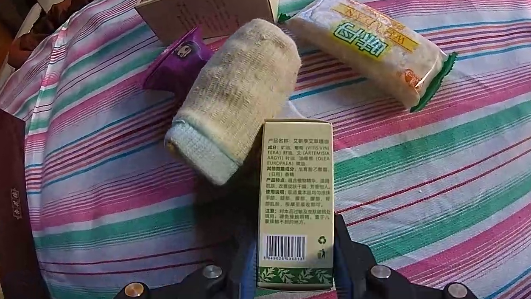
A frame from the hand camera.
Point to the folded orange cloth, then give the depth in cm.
I'd need a view that shows the folded orange cloth, and this one doesn't.
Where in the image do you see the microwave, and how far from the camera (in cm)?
No microwave in view, so I can't say.
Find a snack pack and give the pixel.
<368, 47>
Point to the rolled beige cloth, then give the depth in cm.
<237, 98>, 10.1 centimetres
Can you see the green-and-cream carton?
Yes.
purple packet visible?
Yes.
